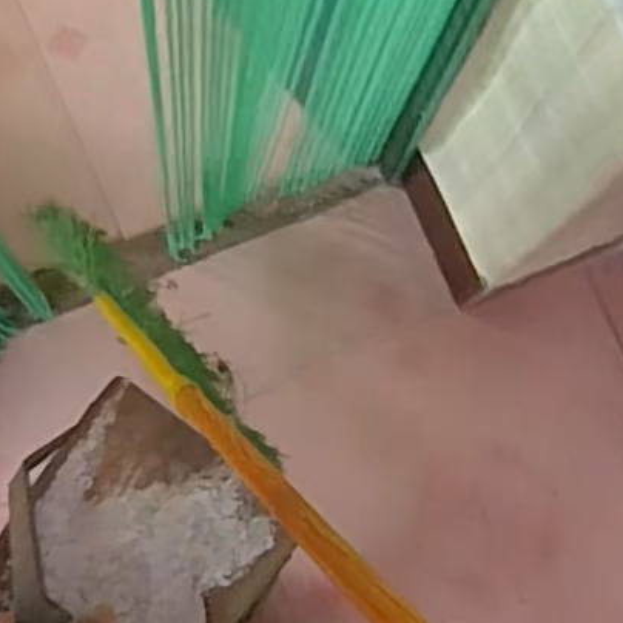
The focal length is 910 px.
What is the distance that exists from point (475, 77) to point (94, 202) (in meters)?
0.535

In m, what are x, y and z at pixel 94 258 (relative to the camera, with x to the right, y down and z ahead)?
(-0.228, -0.054, 0.962)

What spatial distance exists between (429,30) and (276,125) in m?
0.203

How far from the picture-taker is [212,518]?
38.80 inches

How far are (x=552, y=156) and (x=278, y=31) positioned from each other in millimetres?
311

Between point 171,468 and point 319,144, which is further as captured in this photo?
point 319,144

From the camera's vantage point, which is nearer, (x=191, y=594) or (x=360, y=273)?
(x=191, y=594)

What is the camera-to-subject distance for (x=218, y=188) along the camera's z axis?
3.648ft

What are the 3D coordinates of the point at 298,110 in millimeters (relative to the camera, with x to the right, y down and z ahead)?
(-15, -226, 1060)

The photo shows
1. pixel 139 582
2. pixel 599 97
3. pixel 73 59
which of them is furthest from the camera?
pixel 73 59

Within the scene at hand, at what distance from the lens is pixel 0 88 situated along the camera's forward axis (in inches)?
48.06

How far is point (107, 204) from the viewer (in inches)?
49.27

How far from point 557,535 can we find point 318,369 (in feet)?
1.321

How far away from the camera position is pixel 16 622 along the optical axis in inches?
20.89

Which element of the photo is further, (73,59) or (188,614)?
(73,59)

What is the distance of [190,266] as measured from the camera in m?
1.279

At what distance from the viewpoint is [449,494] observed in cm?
124.1

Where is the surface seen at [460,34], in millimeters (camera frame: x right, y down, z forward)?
(154, -284, 971)

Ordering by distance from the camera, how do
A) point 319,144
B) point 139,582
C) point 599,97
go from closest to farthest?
point 599,97 < point 139,582 < point 319,144

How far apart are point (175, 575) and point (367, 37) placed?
0.593m

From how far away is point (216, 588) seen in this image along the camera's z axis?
3.180 feet

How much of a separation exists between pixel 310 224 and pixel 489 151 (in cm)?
33.6

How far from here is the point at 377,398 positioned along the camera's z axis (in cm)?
127.2
